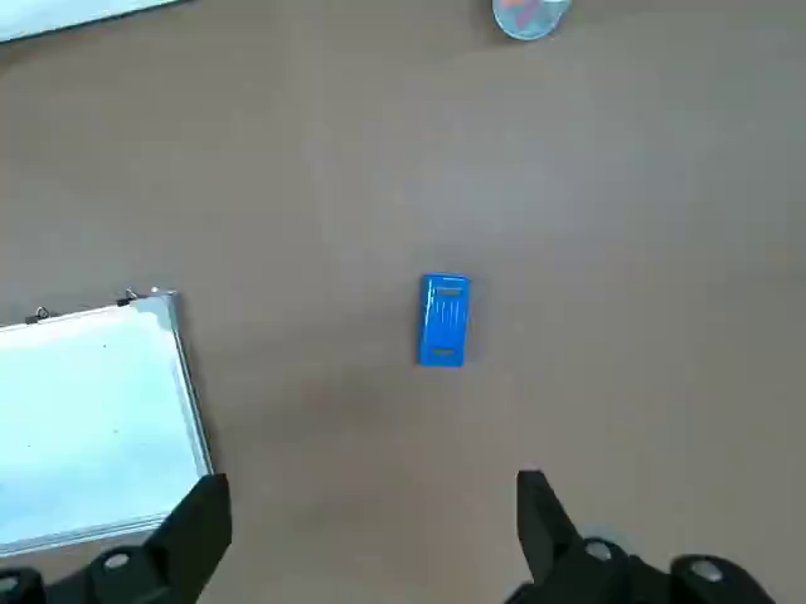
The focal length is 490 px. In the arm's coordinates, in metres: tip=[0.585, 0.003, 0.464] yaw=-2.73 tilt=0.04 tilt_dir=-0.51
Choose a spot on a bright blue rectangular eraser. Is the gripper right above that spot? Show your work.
Bright blue rectangular eraser: pixel (446, 292)
Spot straight below the gripper: (407, 316)
Error right in the image ≈ 0.046 m
Error up in the image ≈ 0.032 m
Image right, in the arm's axes = (cos(yaw), sin(yaw)) = (cos(-2.73), sin(-2.73)) = (-0.916, -0.400)
Image up, in the arm's axes = (-sin(yaw), cos(yaw)) = (0.400, -0.916)
Move = error right × image right + error up × image up = 0.046 × (-0.916, -0.400) + 0.032 × (0.400, -0.916) = (-0.029, -0.048) m
Goal = tip + move = (0.585, 0.003) + (-0.029, -0.048) = (0.556, -0.045) m
Length of the move = √((-0.029)² + (-0.048)²) = 0.056 m
Lined up (within 0.02 m)? 0.056 ≥ 0.02, so no
